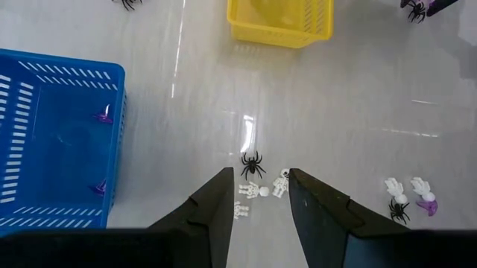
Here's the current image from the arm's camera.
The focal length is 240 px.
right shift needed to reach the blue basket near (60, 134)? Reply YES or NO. NO
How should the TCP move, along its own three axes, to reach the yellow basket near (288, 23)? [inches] 2.0 inches to the right, 3.4 inches up and 9.4 inches forward.
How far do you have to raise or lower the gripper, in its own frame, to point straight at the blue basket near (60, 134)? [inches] It's 1.1 inches down in the gripper's frame.
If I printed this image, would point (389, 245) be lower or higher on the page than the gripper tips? In the image, point (389, 245) appears lower than the gripper tips.
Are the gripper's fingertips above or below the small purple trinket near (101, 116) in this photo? The gripper's fingertips appear below the small purple trinket near (101, 116) in the photo.
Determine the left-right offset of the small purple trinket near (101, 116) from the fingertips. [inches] My estimate is 6.3 inches to the left.
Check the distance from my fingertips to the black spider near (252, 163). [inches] The gap is 7.0 inches.
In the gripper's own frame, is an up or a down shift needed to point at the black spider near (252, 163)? Go down.
